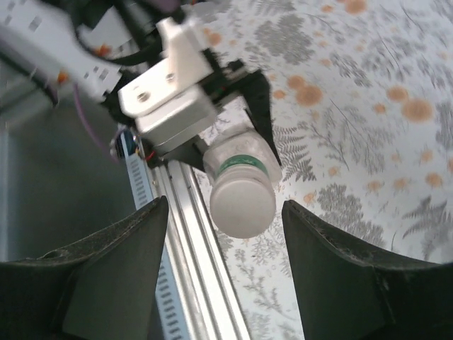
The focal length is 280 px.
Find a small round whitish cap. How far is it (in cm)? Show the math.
Location: (243, 197)
Opposite edges: (243, 166), (243, 238)
Span in pixels = 238 - 166 = 72 px
Physical span ~ 4.3 cm
Distance from the camera = focal length * physical span / span in pixels = 280 * 4.3 / 72 = 16.7 cm
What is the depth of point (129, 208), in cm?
54.9
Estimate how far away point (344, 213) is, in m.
0.417
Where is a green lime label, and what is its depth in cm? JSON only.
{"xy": [239, 159], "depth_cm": 19.9}
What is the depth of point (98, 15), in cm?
22.9
